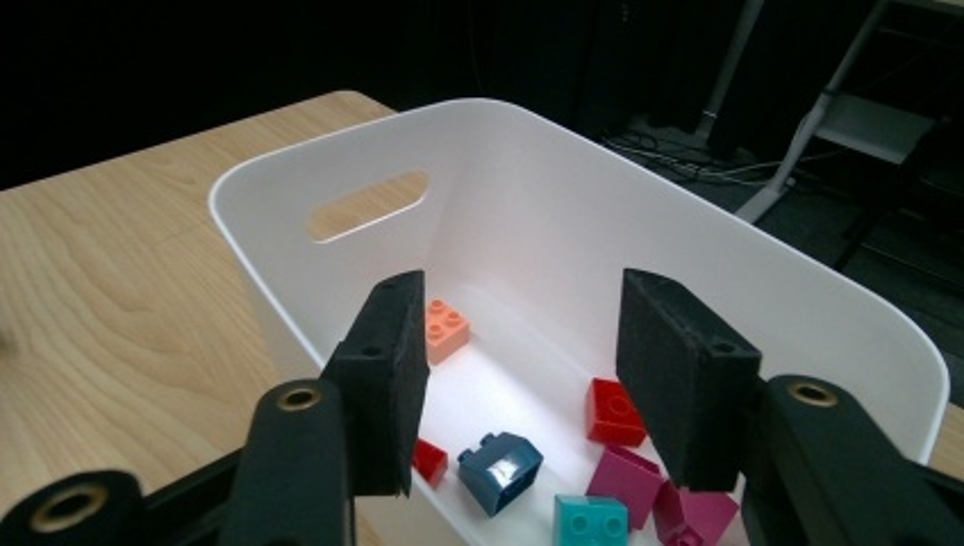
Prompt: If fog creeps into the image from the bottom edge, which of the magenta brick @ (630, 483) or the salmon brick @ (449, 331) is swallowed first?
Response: The magenta brick

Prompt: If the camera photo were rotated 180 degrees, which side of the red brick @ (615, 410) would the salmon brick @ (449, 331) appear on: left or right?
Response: Right

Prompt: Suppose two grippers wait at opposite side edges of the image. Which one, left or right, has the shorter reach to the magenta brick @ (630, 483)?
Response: Right

